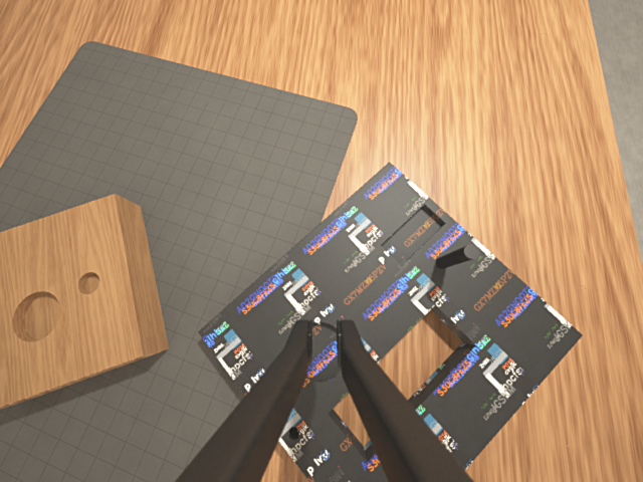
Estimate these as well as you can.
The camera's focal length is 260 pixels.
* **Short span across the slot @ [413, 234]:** 0.9 inches
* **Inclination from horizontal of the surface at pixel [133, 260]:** 90°
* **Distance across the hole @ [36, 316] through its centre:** 1.4 inches
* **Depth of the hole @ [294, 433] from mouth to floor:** 0.3 inches
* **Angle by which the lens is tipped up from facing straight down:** 14°
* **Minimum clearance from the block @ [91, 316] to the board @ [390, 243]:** 1.4 inches
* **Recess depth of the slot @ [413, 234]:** 0.2 inches
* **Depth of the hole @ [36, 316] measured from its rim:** 0.3 inches
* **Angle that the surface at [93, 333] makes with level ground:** 0°
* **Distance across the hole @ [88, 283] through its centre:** 0.7 inches
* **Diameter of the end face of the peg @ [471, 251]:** 0.4 inches
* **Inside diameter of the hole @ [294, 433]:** 0.3 inches
